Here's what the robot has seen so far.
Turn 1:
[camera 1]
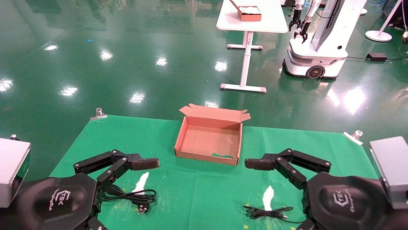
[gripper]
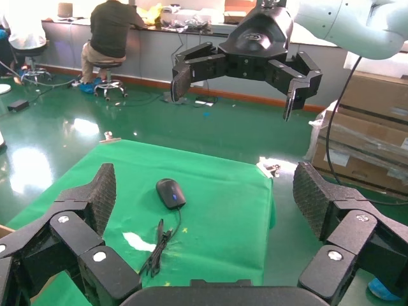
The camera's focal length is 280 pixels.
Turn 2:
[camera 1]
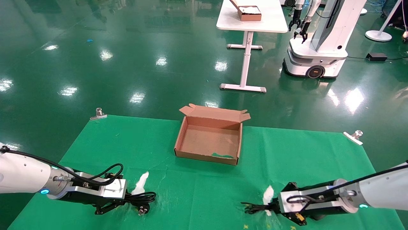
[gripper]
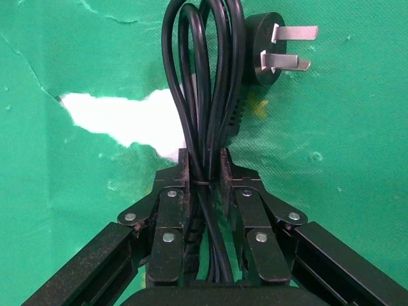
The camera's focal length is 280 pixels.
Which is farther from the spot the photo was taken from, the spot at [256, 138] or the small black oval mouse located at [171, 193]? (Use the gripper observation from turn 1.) the spot at [256, 138]
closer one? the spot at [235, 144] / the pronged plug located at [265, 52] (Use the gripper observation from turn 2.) the pronged plug located at [265, 52]
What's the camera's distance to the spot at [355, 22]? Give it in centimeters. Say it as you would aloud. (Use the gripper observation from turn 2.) fifteen centimetres
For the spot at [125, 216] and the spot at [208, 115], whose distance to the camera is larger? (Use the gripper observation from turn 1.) the spot at [208, 115]
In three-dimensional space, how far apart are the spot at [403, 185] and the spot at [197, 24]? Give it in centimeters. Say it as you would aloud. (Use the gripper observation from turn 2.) fourteen centimetres
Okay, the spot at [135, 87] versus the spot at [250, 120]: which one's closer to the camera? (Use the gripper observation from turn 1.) the spot at [250, 120]
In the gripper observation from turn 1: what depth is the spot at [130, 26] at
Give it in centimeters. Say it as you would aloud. two hundred ninety-two centimetres
